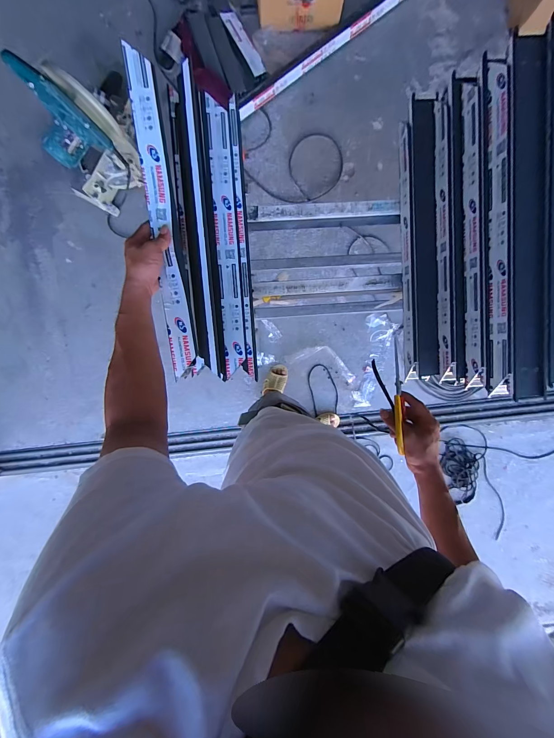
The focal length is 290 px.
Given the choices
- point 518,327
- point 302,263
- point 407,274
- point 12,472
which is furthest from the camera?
point 12,472

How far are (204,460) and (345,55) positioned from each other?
198.3 centimetres

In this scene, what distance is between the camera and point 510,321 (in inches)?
19.84

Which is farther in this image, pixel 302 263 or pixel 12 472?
pixel 12 472

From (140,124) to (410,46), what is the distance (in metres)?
1.59

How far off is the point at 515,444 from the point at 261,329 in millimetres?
1392

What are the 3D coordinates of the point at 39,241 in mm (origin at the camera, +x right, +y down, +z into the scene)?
(-1102, -593, 1362)

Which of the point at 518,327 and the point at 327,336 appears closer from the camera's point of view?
the point at 518,327

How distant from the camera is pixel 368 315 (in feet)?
4.57

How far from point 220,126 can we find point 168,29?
1272 mm

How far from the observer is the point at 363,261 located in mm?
1070

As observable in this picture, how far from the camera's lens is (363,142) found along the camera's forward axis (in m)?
1.38

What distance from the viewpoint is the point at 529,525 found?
1.47m

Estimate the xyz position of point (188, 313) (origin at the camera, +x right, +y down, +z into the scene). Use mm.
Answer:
(-161, -101, 533)

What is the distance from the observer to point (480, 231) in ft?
1.79

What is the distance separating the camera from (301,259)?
1073mm

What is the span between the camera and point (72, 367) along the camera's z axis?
1.47 meters

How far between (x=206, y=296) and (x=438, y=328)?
19.65 inches

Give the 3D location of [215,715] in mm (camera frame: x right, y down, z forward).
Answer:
(-28, 160, 135)

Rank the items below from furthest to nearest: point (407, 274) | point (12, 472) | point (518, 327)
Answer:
point (12, 472)
point (407, 274)
point (518, 327)

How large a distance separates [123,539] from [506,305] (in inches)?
24.95

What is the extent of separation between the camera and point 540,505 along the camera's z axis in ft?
4.81

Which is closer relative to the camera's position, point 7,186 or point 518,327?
point 518,327
